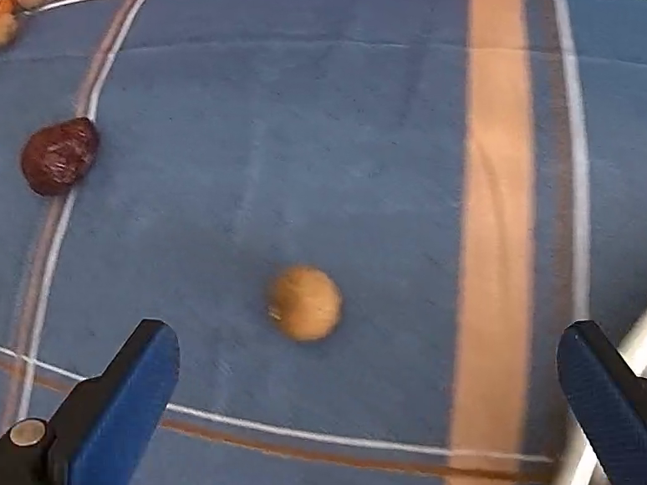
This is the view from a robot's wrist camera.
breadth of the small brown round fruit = 0.03 m
